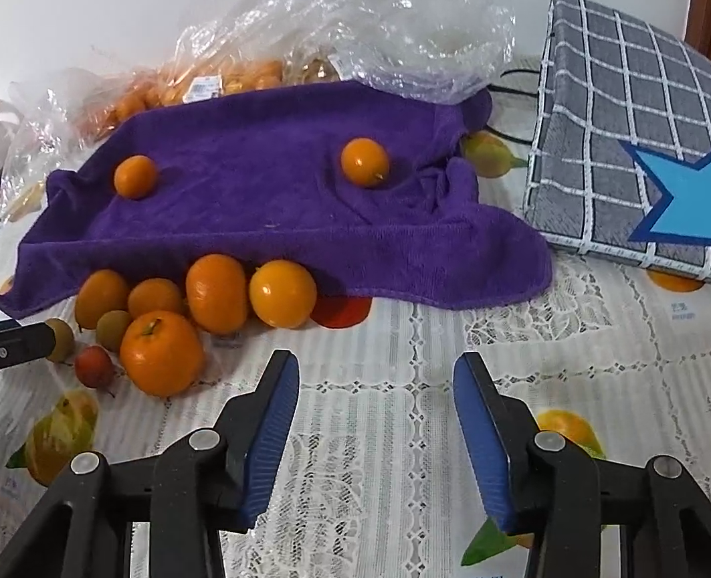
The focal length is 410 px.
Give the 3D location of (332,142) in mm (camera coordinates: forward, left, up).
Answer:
(322, 20, 119)

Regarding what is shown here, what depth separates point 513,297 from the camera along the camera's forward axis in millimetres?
197

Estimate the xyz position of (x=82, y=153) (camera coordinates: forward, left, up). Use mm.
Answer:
(394, 329, 153)

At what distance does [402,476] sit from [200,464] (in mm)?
107

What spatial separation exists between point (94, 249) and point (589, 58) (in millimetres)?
416

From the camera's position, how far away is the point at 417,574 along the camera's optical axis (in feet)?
0.407

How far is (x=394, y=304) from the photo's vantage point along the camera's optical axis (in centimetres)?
21.3

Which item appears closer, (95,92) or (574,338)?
(574,338)

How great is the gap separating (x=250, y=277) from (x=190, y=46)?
0.391m

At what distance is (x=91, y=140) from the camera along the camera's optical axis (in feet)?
1.315

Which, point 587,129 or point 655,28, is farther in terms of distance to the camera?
point 655,28

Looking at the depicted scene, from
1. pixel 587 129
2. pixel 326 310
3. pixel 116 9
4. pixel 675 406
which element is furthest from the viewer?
pixel 116 9

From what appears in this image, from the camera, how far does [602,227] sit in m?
0.195

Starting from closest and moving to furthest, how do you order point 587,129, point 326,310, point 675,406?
point 675,406, point 326,310, point 587,129

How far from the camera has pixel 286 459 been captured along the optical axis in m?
0.166

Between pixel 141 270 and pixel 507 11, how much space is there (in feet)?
1.105

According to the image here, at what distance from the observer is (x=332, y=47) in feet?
1.174

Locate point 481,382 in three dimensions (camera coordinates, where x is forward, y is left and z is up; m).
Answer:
(0.093, -0.030, -0.023)

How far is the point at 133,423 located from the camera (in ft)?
0.602

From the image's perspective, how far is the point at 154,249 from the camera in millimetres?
219

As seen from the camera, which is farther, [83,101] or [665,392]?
[83,101]

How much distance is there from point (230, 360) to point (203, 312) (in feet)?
0.096

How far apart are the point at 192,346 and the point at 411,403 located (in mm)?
105
